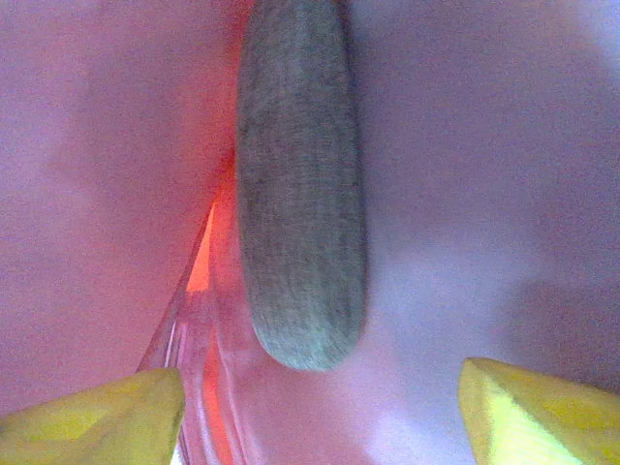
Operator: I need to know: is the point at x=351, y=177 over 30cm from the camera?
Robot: nope
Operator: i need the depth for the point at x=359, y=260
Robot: around 12.7cm
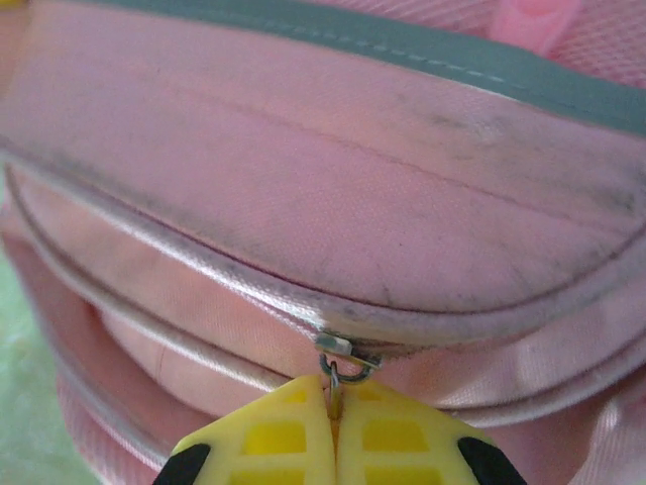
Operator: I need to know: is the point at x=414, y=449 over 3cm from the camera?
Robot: yep
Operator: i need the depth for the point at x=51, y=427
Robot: around 23.1cm
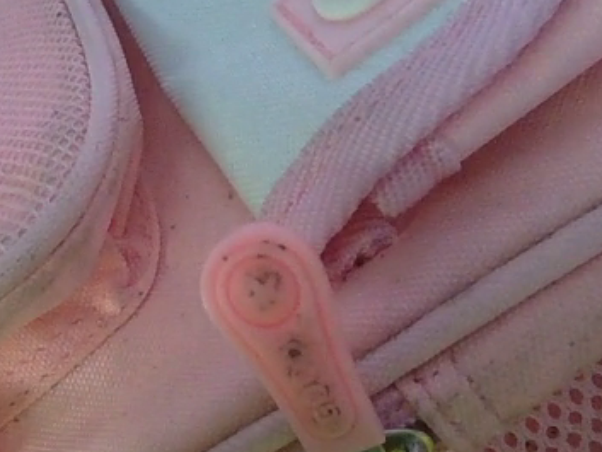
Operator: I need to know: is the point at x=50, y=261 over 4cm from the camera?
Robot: yep
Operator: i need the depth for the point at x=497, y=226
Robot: around 8.1cm
